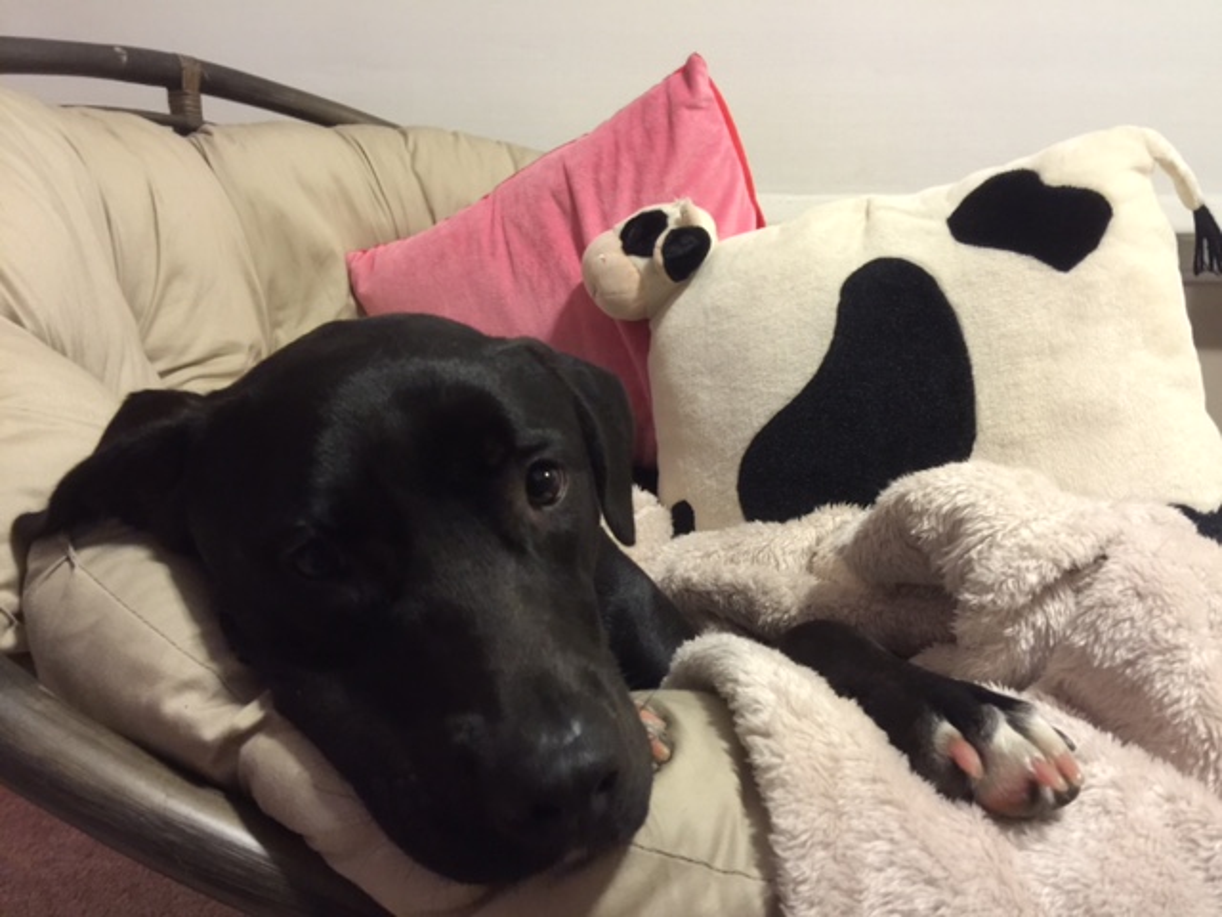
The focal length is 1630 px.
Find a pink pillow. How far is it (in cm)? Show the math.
Location: (558, 226)
Edge pixels: (371, 314), (737, 134)
Size in the image = √((737 - 371)² + (314 - 134)²) = 408 px
Physical size ≈ 33.8 cm
Depth = focal length · physical size / size in the image = 1630 · 33.8 / 408 = 135.0 cm
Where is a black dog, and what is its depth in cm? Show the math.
Location: (470, 591)
Edge pixels: (111, 423), (1051, 805)
Size in the image = √((1051 - 111)² + (805 - 423)²) = 1015 px
Physical size ≈ 47.6 cm
Depth = focal length · physical size / size in the image = 1630 · 47.6 / 1015 = 76.4 cm
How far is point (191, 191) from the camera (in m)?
1.306
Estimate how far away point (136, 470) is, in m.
0.824
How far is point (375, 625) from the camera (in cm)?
76.2
